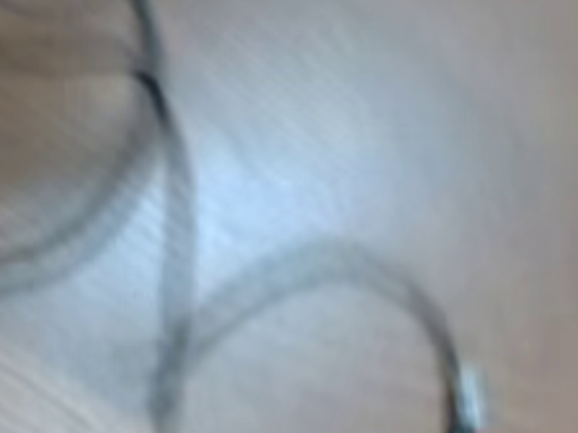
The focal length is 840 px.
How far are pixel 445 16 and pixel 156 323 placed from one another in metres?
0.19

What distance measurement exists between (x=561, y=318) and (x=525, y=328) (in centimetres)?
1.9

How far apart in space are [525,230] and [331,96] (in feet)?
0.38

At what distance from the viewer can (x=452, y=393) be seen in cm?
40.8

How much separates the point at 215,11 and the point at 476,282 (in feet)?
0.57

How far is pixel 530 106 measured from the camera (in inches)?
15.76

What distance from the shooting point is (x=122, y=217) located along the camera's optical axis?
0.35 metres

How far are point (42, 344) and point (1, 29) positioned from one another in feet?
0.43

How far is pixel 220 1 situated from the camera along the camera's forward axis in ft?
1.15

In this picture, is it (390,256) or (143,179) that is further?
(390,256)

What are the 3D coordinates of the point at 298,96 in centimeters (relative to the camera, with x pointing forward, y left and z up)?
(36.7, -0.3, 5.3)

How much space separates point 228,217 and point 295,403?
0.09m

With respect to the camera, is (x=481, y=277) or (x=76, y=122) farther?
(x=481, y=277)

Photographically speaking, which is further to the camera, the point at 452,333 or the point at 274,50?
the point at 452,333

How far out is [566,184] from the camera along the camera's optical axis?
0.41 meters

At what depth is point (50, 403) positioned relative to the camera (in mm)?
354

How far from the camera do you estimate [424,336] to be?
1.311 feet

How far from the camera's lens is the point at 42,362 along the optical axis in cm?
35.0

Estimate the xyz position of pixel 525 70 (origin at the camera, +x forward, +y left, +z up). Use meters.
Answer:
(0.397, -0.108, 0.068)

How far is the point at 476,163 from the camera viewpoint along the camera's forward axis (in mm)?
396

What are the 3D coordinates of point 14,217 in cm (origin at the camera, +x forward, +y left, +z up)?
(33.9, 11.4, -0.1)
